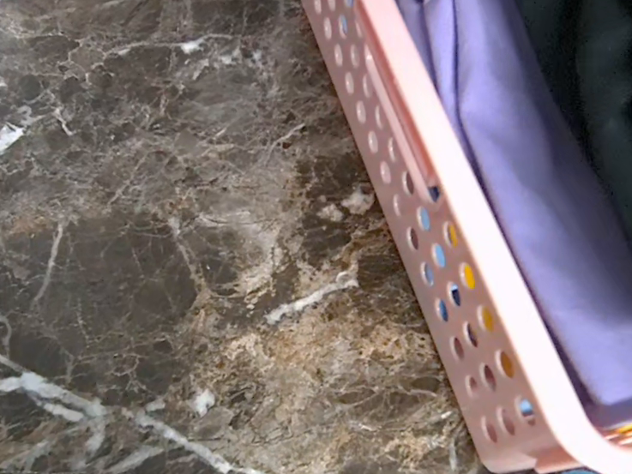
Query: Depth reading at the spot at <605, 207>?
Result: around 19.4 centimeters
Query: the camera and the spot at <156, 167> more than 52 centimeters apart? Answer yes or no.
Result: no
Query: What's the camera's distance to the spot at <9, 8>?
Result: around 29.2 centimeters
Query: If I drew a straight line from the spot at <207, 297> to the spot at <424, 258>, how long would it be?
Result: around 8.8 centimeters
